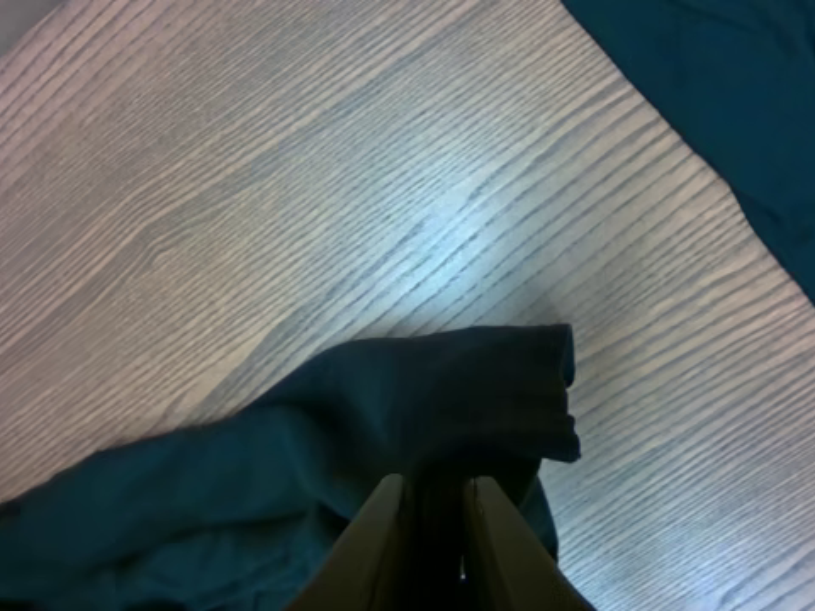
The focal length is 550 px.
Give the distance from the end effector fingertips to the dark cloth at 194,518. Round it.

About 12 inches straight-line.

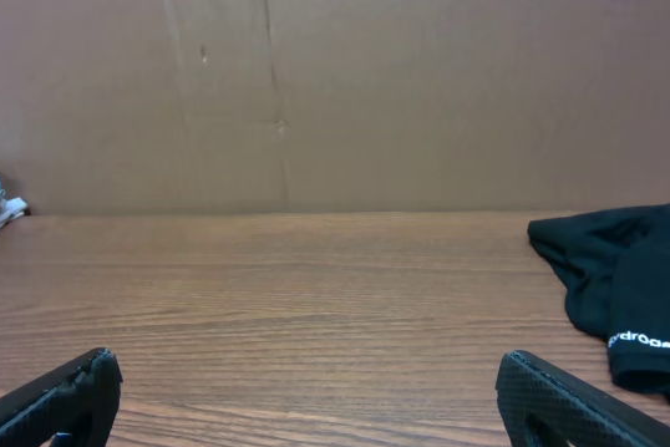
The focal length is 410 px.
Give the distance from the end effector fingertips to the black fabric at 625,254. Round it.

About 17 inches straight-line.

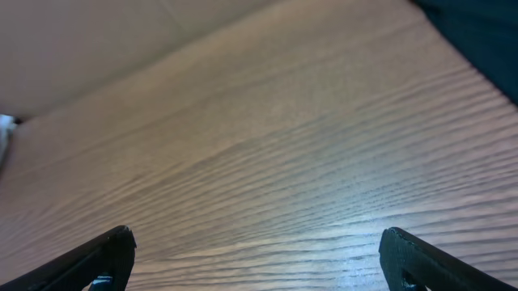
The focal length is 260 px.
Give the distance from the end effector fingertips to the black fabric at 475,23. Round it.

About 13 inches straight-line.

